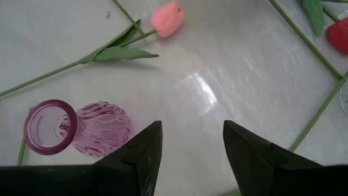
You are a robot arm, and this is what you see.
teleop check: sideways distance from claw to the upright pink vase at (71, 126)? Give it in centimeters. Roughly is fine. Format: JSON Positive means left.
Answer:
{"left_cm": 8}
